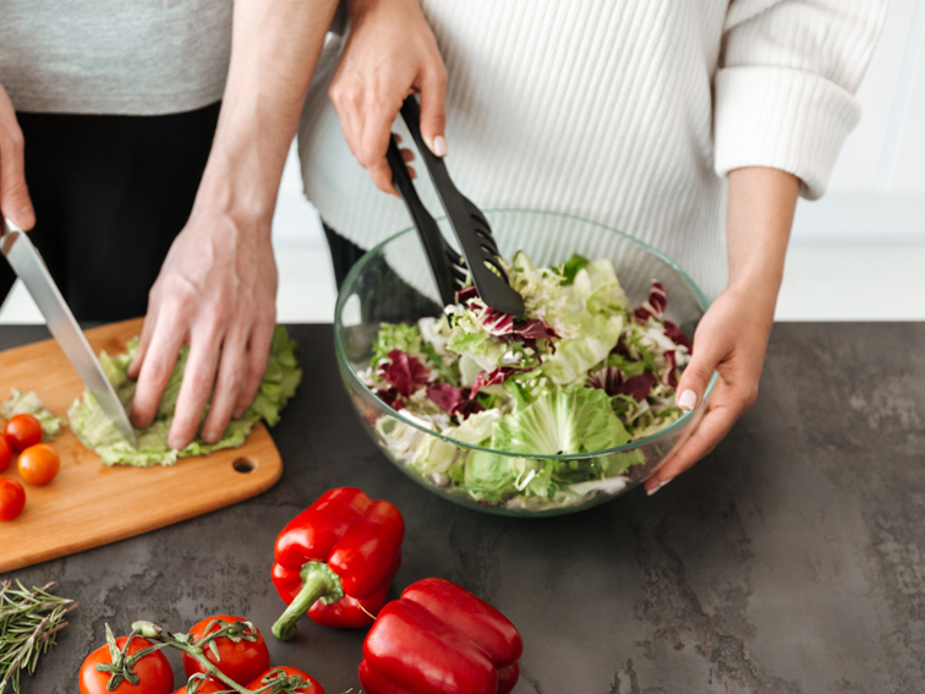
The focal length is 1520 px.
1. How wide must the gripper open to fit around the black salad tongs?
1) 1.7in
2) 0.9in
1
2. width check, the mixed salad greens at x=530, y=388 vs 10in: is it wider
1) No
2) Yes
1
3. For a two-finger grasp, how wide is the glass salad bowl?
1) 9.6in
2) 20.1in
1
